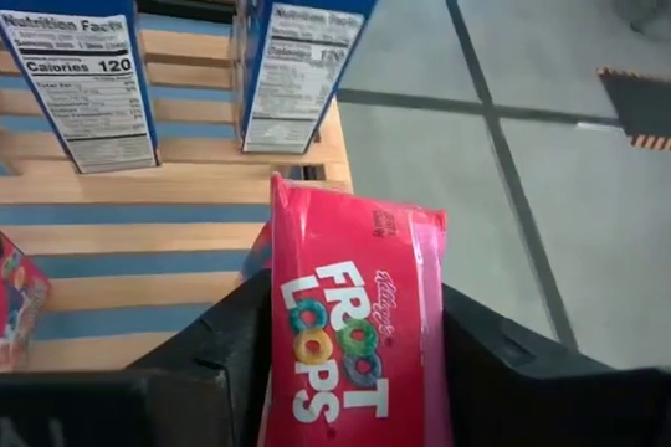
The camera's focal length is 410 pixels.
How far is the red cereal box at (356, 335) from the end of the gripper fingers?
Roughly 0.034 metres.

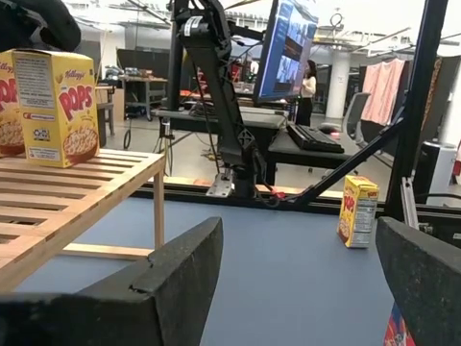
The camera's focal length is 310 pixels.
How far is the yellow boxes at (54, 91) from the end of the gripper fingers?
Roughly 0.334 metres.

